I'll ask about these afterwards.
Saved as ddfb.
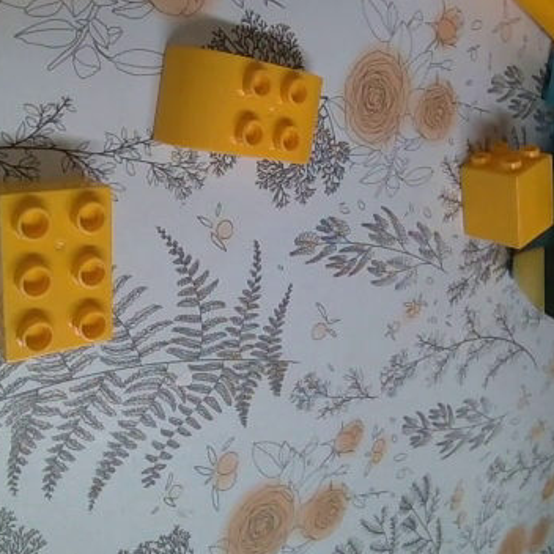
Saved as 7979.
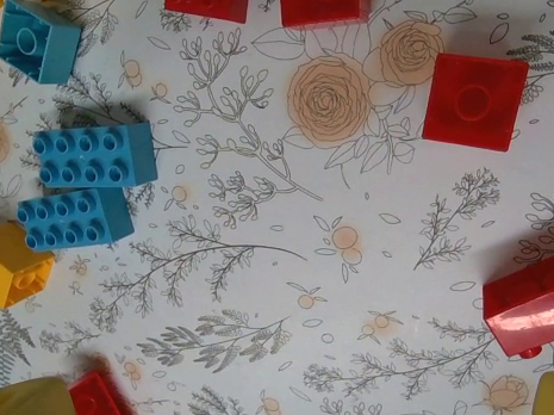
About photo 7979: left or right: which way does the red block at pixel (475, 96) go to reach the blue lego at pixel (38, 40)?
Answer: Left
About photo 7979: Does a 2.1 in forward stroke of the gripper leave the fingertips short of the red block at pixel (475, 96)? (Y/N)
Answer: Y
